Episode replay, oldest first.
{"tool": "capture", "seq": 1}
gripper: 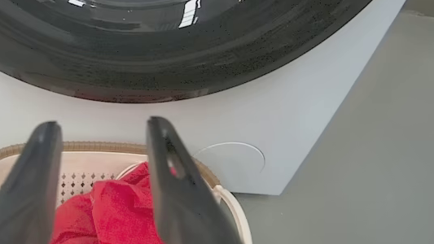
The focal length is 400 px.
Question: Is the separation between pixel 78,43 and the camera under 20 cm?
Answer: No

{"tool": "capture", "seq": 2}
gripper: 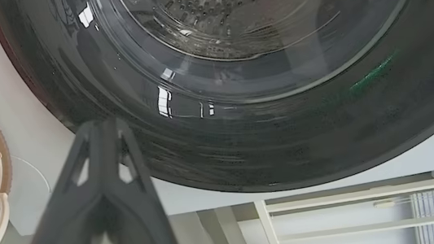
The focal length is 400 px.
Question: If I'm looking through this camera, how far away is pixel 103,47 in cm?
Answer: 38.0

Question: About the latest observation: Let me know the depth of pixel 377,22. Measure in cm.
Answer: 37.3

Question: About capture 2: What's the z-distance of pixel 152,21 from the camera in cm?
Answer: 38.8

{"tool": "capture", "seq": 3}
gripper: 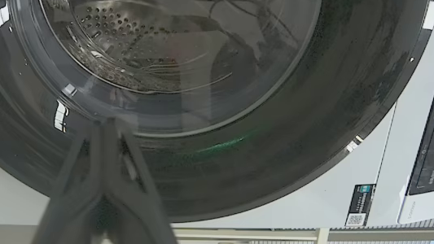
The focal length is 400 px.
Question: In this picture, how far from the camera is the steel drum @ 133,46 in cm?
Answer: 38.1

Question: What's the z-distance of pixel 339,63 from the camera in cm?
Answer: 37.7

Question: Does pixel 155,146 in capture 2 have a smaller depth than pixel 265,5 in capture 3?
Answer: No

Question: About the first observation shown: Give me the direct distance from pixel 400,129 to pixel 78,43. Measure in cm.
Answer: 68.9

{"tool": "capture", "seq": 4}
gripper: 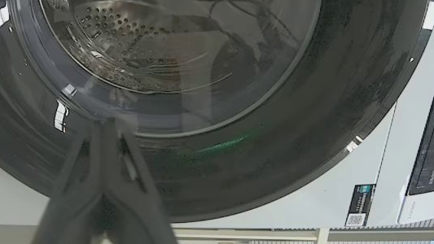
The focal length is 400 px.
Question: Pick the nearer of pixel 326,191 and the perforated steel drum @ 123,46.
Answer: perforated steel drum @ 123,46

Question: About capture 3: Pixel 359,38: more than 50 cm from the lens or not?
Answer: No

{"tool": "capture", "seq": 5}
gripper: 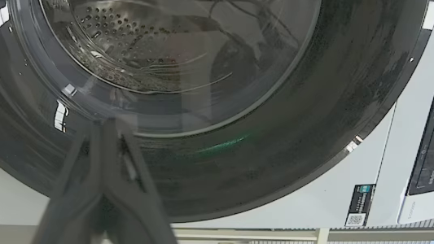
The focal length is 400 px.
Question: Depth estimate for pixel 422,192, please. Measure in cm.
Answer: 51.7

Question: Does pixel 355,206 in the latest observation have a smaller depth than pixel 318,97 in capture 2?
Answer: No

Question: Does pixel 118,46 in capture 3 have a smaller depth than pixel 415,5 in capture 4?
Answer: No

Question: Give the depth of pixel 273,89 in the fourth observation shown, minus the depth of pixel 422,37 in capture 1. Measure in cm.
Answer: -78.1

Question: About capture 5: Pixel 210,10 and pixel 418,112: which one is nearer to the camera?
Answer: pixel 210,10

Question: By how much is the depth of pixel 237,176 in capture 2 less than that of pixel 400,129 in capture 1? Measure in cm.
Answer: 42.1

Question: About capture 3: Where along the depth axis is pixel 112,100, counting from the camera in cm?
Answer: 40.9

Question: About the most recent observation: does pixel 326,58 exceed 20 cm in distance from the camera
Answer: Yes

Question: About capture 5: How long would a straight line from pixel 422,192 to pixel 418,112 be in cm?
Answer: 11.5

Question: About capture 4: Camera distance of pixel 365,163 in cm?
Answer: 47.6

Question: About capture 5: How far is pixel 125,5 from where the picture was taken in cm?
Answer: 35.9

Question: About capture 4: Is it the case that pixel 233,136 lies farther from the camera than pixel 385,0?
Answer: Yes

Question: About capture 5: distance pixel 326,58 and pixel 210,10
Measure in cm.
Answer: 10.9

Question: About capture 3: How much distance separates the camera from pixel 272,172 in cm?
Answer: 41.9

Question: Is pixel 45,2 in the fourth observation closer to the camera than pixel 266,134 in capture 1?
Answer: Yes

